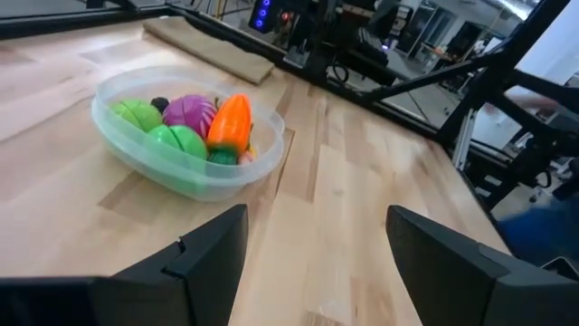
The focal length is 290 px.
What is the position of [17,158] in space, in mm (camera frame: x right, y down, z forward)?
(-183, -5, 194)

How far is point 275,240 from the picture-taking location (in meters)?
0.226

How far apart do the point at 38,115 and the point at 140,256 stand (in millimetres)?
148

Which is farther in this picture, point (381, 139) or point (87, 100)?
point (381, 139)

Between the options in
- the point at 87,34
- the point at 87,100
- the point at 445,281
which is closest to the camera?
the point at 445,281

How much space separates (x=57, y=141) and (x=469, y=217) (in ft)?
1.431

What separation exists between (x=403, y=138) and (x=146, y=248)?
41.2 cm

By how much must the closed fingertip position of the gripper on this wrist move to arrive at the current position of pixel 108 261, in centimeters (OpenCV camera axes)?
(-11.7, 3.6, 6.0)

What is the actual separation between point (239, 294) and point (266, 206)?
81 mm

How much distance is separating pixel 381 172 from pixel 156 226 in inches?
10.33

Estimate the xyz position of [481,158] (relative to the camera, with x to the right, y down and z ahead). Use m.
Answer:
(0.430, -0.018, 0.658)

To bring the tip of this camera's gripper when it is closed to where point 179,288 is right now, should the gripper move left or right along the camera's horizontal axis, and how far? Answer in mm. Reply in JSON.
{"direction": "left", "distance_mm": 32}

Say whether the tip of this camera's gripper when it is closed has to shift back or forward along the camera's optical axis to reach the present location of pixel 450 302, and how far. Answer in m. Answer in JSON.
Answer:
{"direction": "back", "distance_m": 0.039}

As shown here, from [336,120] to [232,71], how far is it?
0.182m

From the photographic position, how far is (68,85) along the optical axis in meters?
0.261

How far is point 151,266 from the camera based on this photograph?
62 mm

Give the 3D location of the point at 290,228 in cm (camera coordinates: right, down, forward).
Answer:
(-0.1, 5.1, 24.0)

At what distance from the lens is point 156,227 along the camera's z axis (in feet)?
0.644

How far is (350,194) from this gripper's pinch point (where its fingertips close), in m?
0.204

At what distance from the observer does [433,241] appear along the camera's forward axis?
7.7cm

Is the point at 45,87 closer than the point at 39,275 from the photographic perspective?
No

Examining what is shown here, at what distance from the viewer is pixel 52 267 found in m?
0.156

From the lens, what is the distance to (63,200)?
185 mm

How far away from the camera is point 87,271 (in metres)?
0.161

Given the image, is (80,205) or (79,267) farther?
(80,205)

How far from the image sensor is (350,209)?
0.287m

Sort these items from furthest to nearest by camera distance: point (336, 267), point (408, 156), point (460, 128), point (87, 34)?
point (460, 128) > point (408, 156) > point (87, 34) > point (336, 267)
